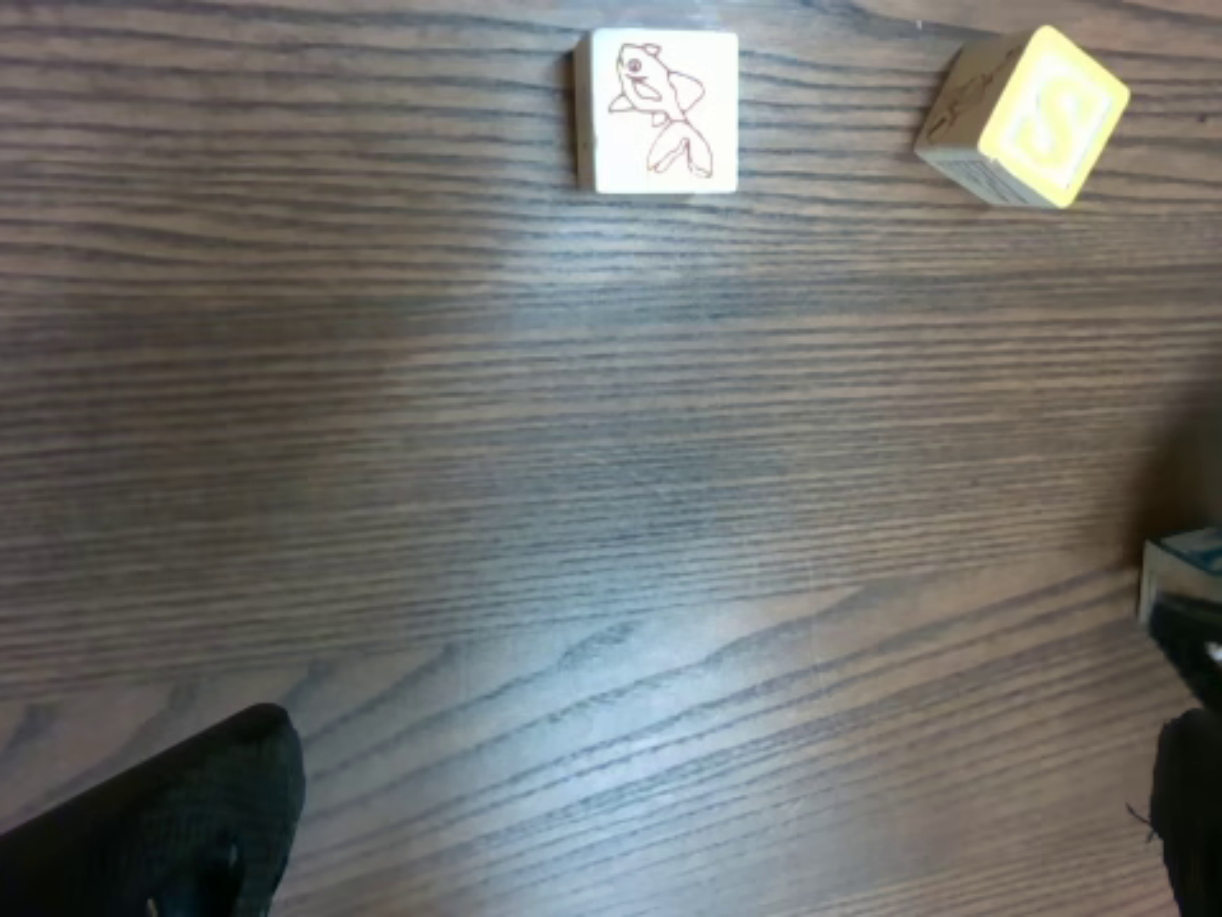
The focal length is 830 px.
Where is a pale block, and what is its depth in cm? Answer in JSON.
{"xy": [1029, 103], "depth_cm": 18.1}
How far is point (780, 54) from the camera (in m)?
0.193
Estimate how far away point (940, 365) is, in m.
0.230
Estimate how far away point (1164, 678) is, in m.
0.294
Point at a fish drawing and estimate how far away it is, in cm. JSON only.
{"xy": [660, 90], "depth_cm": 16.0}
